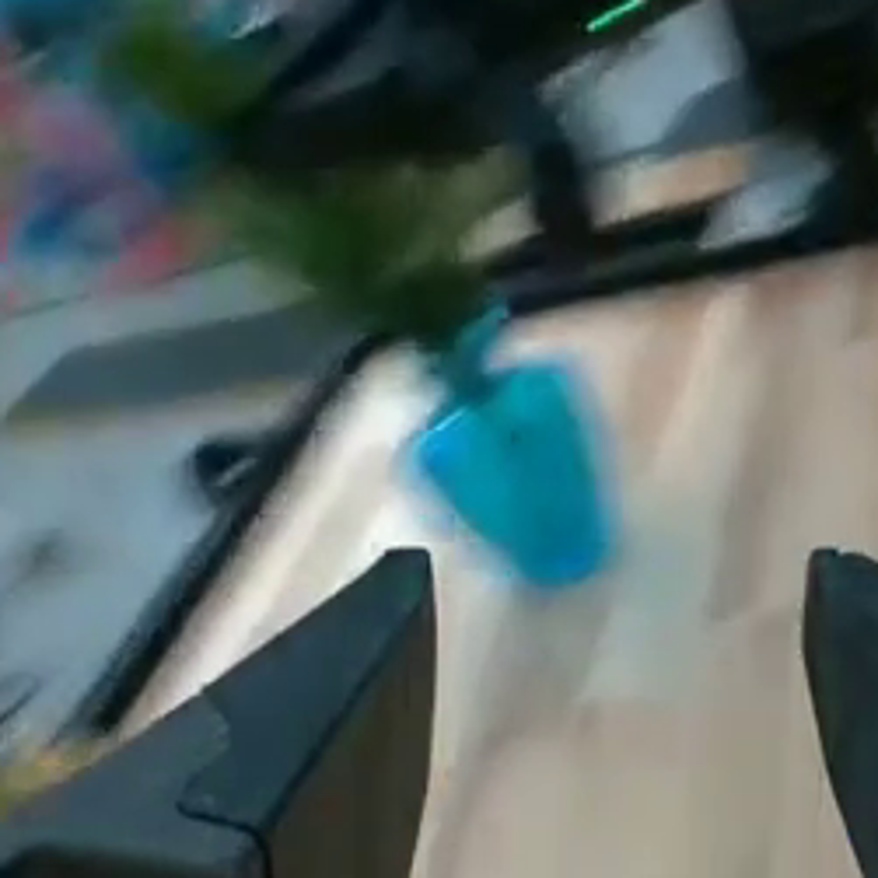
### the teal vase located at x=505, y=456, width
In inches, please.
Maybe 3.2 inches.

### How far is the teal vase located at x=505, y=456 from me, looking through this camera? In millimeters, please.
About 506 millimeters from the camera.

